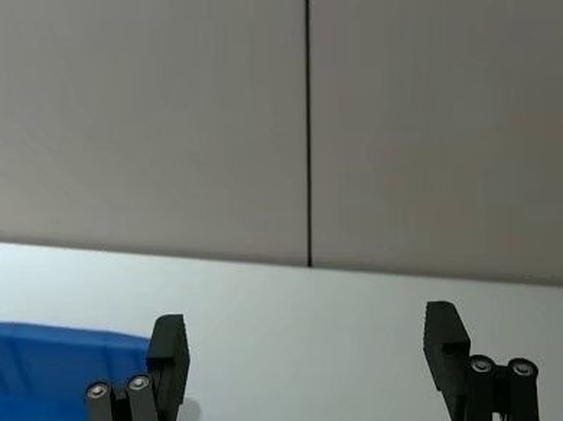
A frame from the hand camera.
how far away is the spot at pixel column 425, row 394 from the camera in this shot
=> 45.2 centimetres
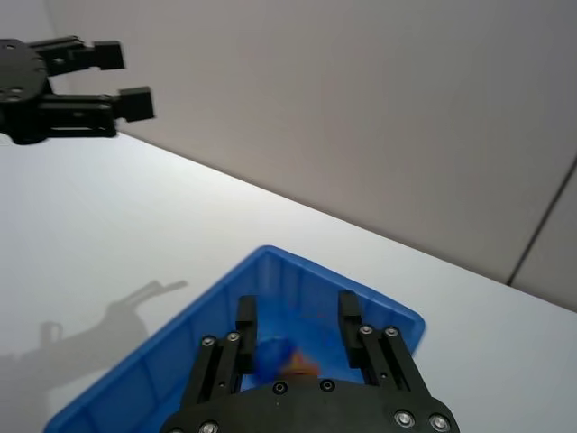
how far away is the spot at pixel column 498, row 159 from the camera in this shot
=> 39.1 centimetres
